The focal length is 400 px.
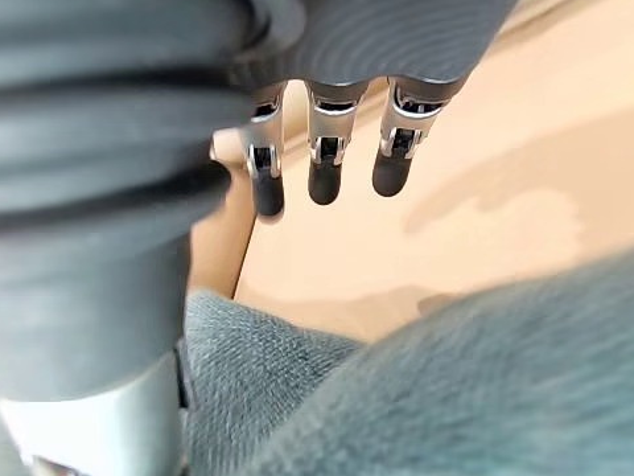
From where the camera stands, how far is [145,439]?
0.203 ft

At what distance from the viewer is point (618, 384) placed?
0.084 m

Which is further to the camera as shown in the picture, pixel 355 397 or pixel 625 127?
pixel 625 127

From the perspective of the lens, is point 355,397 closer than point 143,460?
No

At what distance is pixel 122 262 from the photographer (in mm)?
49

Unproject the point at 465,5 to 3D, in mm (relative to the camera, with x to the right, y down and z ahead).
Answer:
(25, -38, 67)

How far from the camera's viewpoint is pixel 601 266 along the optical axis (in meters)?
0.102

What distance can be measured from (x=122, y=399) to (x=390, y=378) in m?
0.055

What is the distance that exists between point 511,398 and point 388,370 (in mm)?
24

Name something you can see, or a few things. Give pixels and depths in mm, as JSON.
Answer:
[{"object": "cushion", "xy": [515, 396], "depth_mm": 82}]

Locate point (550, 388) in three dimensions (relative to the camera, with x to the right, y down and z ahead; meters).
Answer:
(0.046, 0.030, 0.083)

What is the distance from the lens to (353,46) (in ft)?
0.235

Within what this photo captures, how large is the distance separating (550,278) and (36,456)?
11.5 centimetres

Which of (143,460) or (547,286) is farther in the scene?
(547,286)

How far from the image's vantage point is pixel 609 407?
0.082 meters

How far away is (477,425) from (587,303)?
3.8cm

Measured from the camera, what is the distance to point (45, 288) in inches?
1.82

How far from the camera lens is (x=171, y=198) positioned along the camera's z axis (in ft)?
0.169
